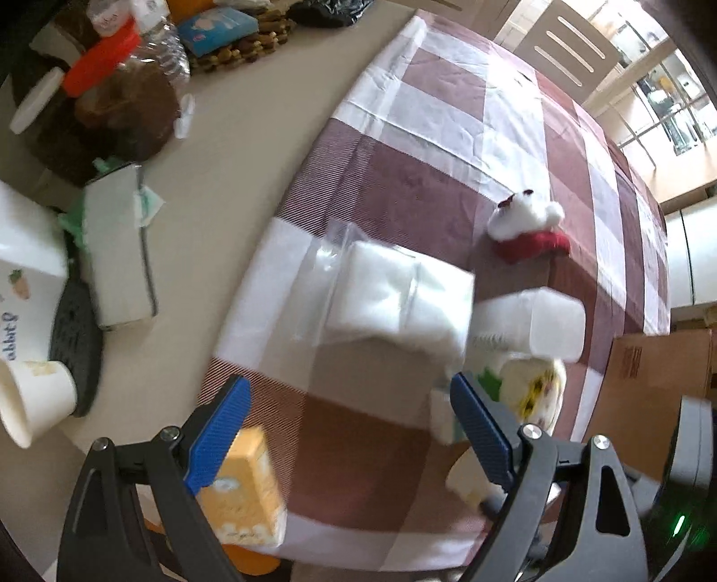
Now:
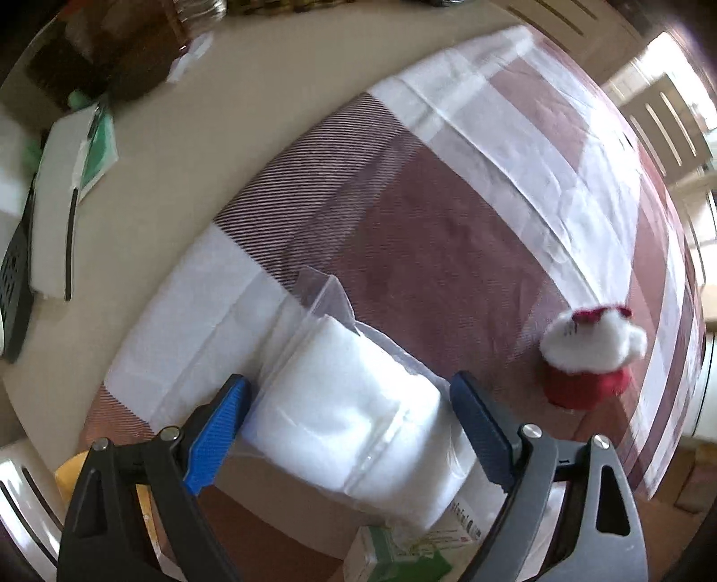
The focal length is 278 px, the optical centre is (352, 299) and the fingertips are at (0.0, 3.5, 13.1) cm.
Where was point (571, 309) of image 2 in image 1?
[497, 204]
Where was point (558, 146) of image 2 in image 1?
[463, 107]
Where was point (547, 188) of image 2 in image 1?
[462, 140]
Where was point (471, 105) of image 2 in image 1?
[396, 103]
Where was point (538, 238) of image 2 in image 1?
[465, 173]
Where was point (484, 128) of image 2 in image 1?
[409, 116]
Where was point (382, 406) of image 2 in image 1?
[402, 276]
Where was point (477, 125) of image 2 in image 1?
[404, 115]
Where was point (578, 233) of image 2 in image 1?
[493, 160]
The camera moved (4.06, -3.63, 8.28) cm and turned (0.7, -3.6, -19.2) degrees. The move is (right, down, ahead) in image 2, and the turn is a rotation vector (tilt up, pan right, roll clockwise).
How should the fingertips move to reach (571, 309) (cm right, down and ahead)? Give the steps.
Same point in image 1: (497, 204)
Lens distortion: too large to triangulate
Depth ≈ 13.7 cm
Right of the camera ≈ 14.1 cm
Down from the camera ≈ 0.7 cm
Offset = (right, down, depth) - fingertips = (14.1, 0.7, 13.7) - (0.0, 3.5, 13.1) = (14.1, -2.8, 0.6) cm
If I closed now, would that point be between the fingertips? no
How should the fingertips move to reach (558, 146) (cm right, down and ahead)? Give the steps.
Same point in image 1: (463, 107)
Lens distortion: too large to triangulate
Depth ≈ 14.9 cm
Right of the camera ≈ 16.5 cm
Down from the camera ≈ -12.2 cm
Offset = (right, down, depth) - fingertips = (16.5, -12.2, 14.9) - (0.0, 3.5, 13.1) = (16.5, -15.7, 1.8) cm
If I closed now, would that point be between the fingertips? no
